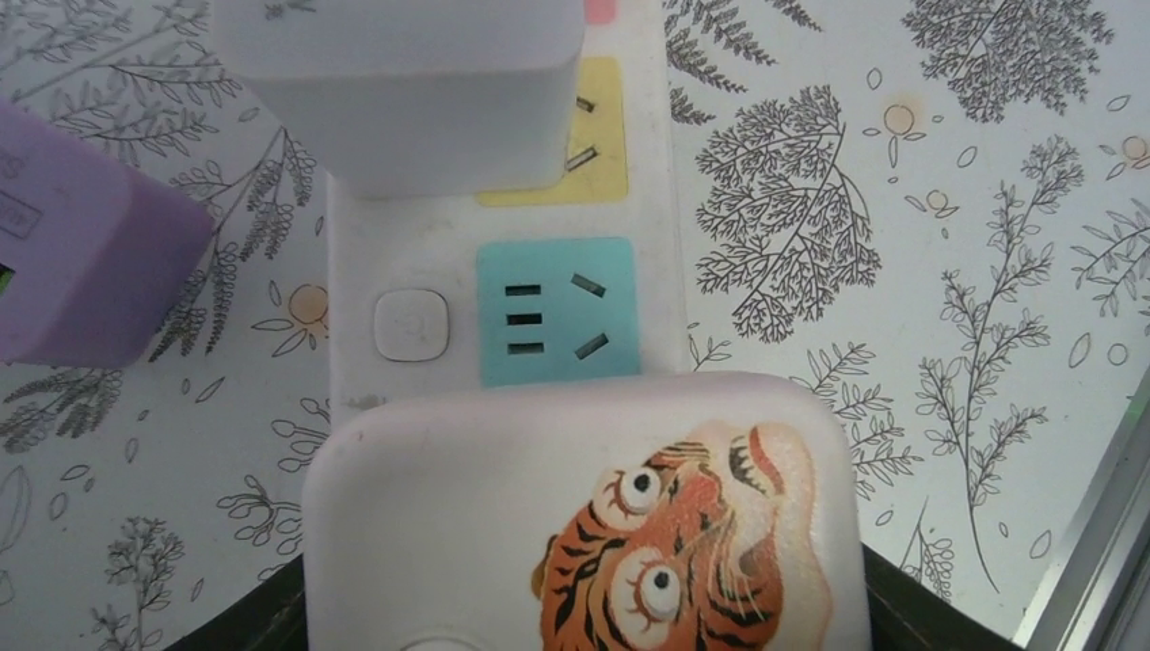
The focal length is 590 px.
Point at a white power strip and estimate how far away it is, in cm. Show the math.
Position in the image: (404, 243)
Opposite edges: (328, 226), (674, 199)
Size in pixels = sqrt((674 - 328)**2 + (226 - 199)**2) = 347 px
True size ~ 7.5 cm
Depth = focal length * true size / size in pixels = 590 * 7.5 / 347 = 12.8 cm
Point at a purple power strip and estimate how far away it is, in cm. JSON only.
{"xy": [106, 233], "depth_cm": 12.3}
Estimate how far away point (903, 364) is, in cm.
16.2
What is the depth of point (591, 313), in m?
0.126
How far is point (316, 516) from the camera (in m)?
0.060
